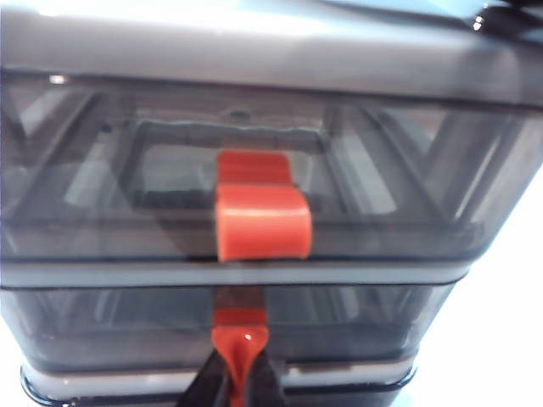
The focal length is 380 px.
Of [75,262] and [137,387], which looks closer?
[75,262]

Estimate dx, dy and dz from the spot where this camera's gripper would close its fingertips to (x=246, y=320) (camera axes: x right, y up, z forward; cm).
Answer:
(0.1, 0.8, 0.6)

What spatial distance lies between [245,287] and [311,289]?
0.018m

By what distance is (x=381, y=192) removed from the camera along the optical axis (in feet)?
0.268

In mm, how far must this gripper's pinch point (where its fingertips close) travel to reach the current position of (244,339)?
5

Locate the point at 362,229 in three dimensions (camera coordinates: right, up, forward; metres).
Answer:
(0.019, -0.006, 0.087)

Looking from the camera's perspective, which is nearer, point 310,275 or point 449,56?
point 449,56

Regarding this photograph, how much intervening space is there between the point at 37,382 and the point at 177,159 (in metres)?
0.090

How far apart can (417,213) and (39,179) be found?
0.077m

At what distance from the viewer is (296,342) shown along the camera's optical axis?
0.373 feet

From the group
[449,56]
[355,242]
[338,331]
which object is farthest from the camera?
[338,331]

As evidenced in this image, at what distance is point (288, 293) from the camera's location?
10.0cm

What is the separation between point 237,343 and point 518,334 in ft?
0.609

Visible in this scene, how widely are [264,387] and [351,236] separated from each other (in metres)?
0.037

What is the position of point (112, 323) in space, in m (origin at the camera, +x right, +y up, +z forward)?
(-0.043, -0.031, 0.100)

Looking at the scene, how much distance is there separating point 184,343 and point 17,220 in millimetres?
54

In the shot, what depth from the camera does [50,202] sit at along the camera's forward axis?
7.4 centimetres

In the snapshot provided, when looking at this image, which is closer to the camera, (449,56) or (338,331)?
(449,56)

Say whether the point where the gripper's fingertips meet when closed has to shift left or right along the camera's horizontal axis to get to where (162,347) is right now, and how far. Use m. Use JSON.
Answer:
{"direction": "left", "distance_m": 0.023}

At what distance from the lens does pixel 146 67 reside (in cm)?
6.0

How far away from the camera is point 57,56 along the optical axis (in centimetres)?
5.8

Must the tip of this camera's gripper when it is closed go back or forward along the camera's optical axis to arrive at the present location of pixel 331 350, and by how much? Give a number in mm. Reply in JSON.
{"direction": "forward", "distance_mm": 24}

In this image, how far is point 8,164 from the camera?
6.9 cm

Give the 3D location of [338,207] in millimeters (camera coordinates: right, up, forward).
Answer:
(13, -1, 82)

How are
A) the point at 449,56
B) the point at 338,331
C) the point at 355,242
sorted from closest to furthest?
the point at 449,56 → the point at 355,242 → the point at 338,331

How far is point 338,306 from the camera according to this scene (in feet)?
0.347

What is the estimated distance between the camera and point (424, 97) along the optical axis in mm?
69
